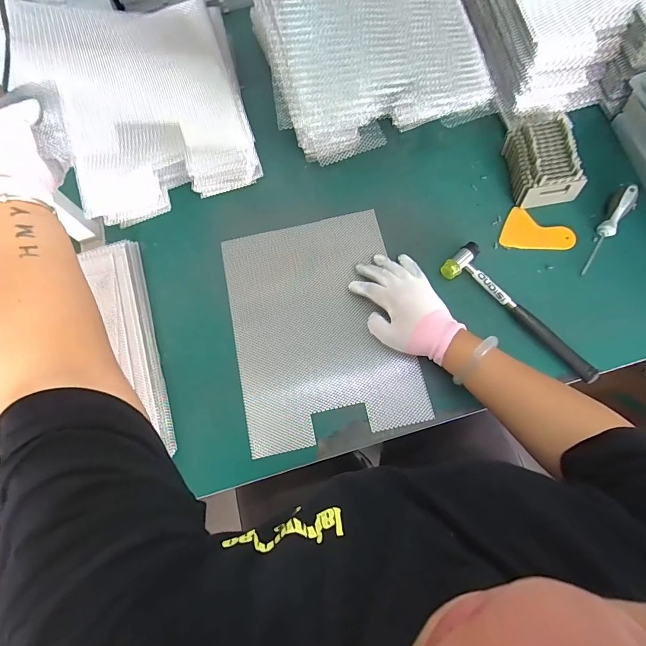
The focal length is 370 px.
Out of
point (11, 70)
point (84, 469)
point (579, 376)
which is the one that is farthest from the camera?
point (11, 70)

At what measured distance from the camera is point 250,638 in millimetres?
188

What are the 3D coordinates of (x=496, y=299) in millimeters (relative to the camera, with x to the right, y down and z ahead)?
(247, -34, 525)

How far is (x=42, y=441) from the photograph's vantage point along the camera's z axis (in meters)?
0.248

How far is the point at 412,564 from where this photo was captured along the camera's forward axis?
237 mm

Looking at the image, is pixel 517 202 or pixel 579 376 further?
pixel 517 202

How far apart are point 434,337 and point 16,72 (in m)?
0.741

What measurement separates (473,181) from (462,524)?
0.510m

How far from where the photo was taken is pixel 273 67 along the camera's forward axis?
0.465m

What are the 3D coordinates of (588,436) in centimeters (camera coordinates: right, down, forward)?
(25.7, 11.0, 35.8)

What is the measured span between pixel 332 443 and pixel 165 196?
474mm

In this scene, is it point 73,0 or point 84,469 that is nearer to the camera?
point 84,469

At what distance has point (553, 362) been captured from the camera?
50.2 centimetres

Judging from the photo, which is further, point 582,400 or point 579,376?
point 579,376

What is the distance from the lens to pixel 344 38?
0.474m

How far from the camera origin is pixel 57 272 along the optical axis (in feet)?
1.101

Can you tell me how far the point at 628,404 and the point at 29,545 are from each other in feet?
4.135

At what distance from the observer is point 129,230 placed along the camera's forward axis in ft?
1.970

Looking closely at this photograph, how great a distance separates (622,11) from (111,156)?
0.760 metres

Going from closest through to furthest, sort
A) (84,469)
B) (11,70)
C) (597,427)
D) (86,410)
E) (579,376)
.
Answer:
(84,469) < (86,410) < (597,427) < (579,376) < (11,70)

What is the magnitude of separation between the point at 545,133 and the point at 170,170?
582 millimetres

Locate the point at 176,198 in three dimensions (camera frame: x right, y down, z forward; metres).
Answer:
(-0.242, -0.206, 0.609)

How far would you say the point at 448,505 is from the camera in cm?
29.3
